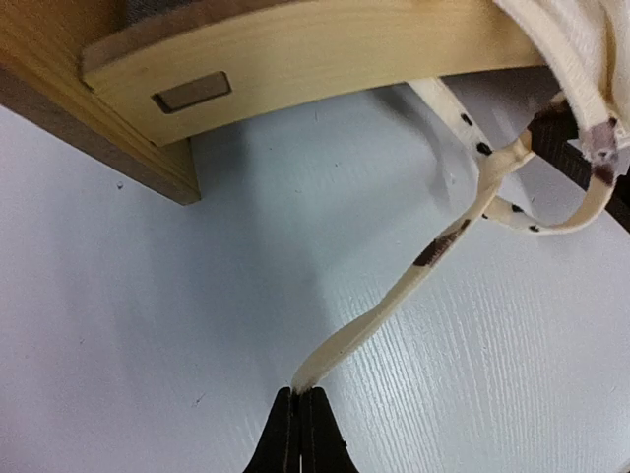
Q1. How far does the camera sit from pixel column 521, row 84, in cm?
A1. 16.7 centimeters

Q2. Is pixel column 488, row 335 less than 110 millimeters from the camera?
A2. no

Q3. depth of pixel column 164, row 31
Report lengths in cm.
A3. 6.2 centimeters

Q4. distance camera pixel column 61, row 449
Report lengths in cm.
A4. 14.2 centimeters

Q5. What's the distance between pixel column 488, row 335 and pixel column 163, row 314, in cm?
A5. 16.6 centimeters

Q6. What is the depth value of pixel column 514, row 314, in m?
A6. 0.152 meters

